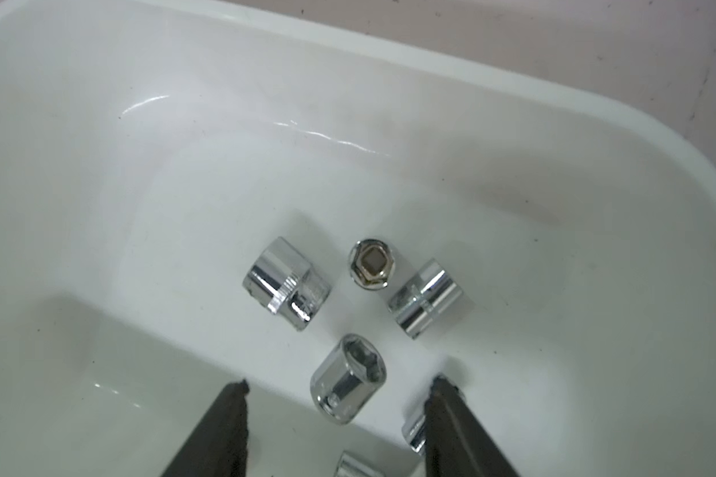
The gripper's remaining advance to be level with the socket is 37 mm.
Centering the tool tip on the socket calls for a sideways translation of 6 mm to the right.
